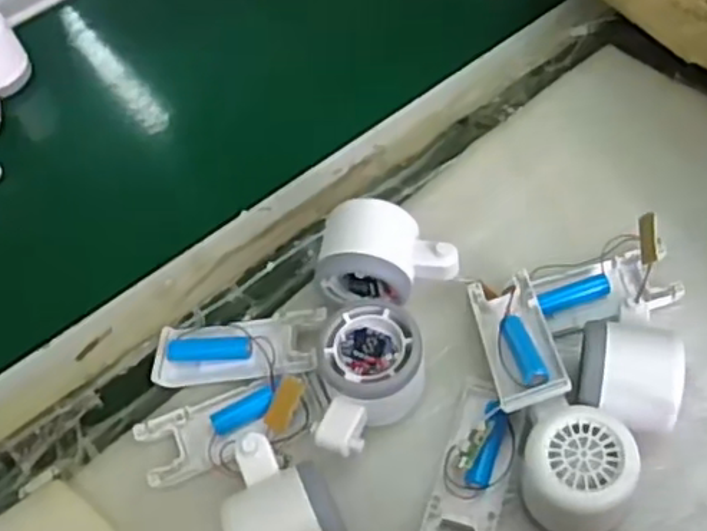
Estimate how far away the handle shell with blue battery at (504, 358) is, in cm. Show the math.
Opposite edges: (475, 282), (514, 411)
Physical span ≈ 7.9 cm
Span in the image = √((514 - 475)² + (411 - 282)²) = 135 px
Focal length ≈ 800 px
Distance from the camera = focal length · physical span / span in the image = 800 · 7.9 / 135 = 46.8 cm
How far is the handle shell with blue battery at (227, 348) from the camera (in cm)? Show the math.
Opposite edges: (156, 350), (319, 328)
Physical span ≈ 10.0 cm
Span in the image = √((319 - 156)² + (350 - 328)²) = 164 px
Distance from the camera = focal length · physical span / span in the image = 800 · 10.0 / 164 = 48.8 cm
